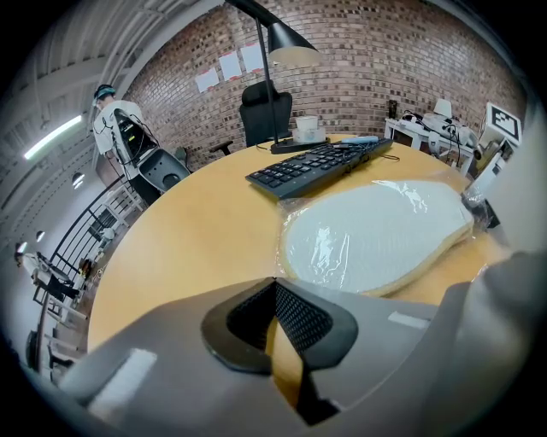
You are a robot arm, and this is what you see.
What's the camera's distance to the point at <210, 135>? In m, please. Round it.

1.52m

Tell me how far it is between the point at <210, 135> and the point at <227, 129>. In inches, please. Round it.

12in

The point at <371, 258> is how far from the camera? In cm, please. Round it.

10cm

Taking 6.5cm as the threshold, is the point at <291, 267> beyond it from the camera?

yes

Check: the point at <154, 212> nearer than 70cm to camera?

yes

